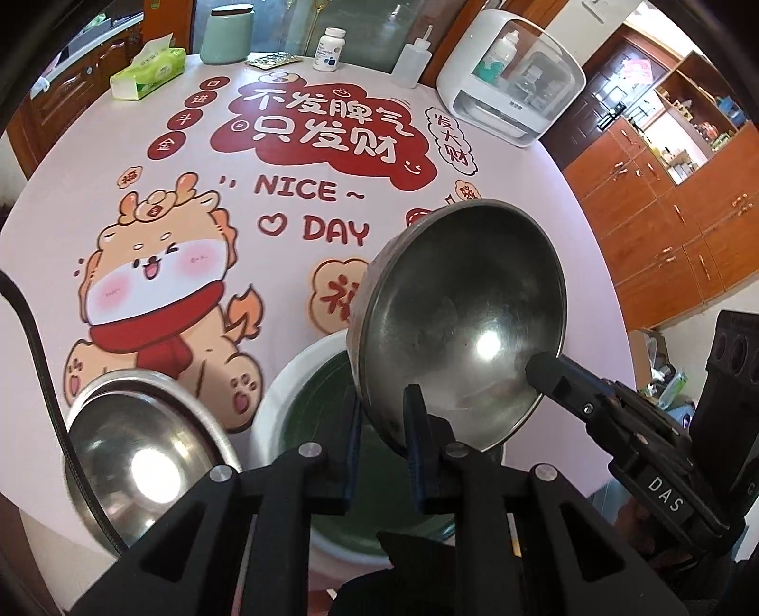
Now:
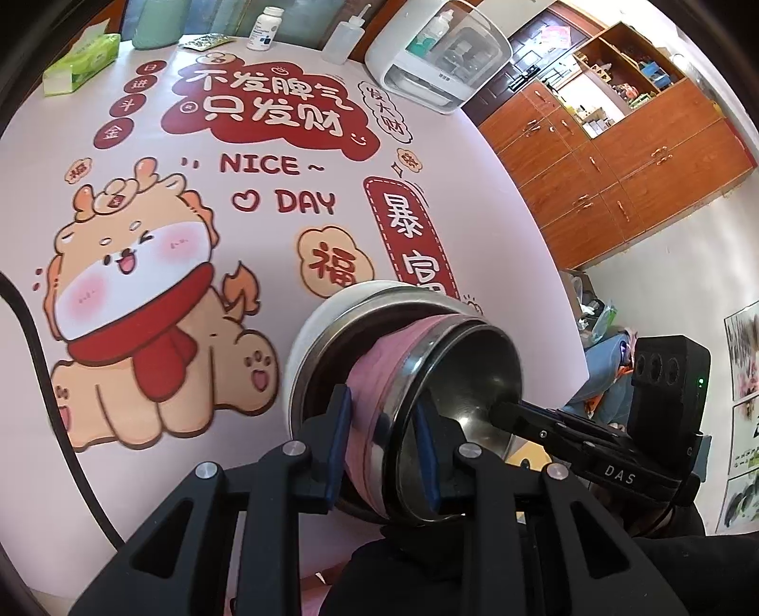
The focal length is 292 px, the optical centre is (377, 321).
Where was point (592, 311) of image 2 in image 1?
[662, 377]
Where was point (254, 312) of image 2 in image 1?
[252, 337]
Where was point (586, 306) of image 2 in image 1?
[657, 371]
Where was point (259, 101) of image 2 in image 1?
[312, 123]
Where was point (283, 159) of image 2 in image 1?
[322, 184]
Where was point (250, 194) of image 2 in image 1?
[278, 218]
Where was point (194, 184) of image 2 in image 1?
[226, 203]
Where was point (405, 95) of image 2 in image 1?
[477, 125]
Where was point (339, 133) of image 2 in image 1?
[392, 160]
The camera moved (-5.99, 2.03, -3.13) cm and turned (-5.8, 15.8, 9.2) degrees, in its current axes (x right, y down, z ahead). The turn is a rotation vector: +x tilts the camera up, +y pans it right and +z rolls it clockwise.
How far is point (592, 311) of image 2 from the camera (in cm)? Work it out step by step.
In image 1: (662, 377)
Lens distortion: too large to triangulate
Depth by eye ≈ 146.8 cm
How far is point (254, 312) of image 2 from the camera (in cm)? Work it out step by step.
In image 1: (252, 337)
Lens distortion: too large to triangulate
Depth by eye ≈ 22.2 cm
